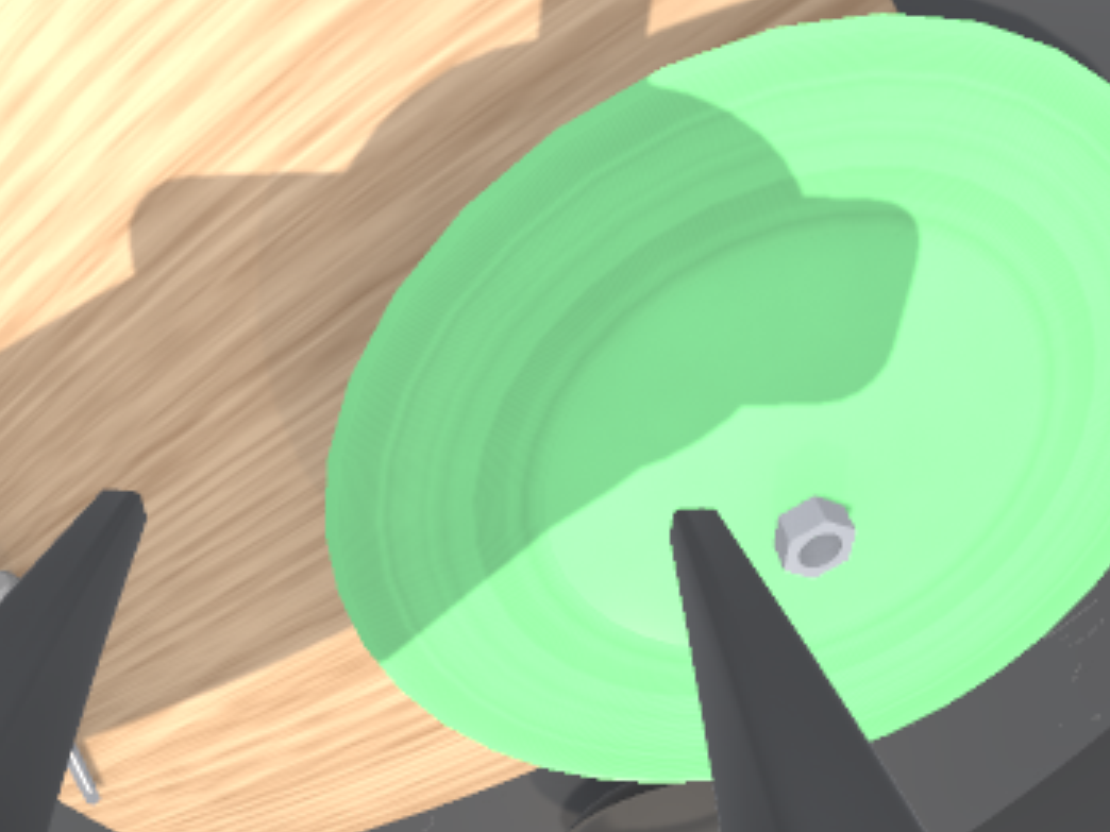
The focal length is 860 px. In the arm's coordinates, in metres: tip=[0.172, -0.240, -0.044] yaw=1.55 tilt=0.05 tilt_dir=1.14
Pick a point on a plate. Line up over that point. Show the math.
Plate: at (757, 361)
Where the gripper would land: (408, 372)
Offset right in the picture ≈ 0.078 m
Offset up in the picture ≈ -0.007 m
Picture right, in the arm's axes = (cos(yaw), sin(yaw)) = (cos(1.55), sin(1.55)) = (0.021, 1.000)
Picture up, in the arm's axes = (-sin(yaw), cos(yaw)) = (-1.000, 0.021)
Move = offset right × picture right + offset up × picture up = 0.078 × (0.021, 1.000) + (-0.007) × (-1.000, 0.021) = (0.009, 0.078) m
New position = tip + move = (0.172, -0.240) + (0.009, 0.078) = (0.181, -0.162) m
Length of the move = √(0.009² + 0.078²) = 0.079 m
Lined up before the move (within 0.02 m)? 0.079 ≥ 0.02, so no
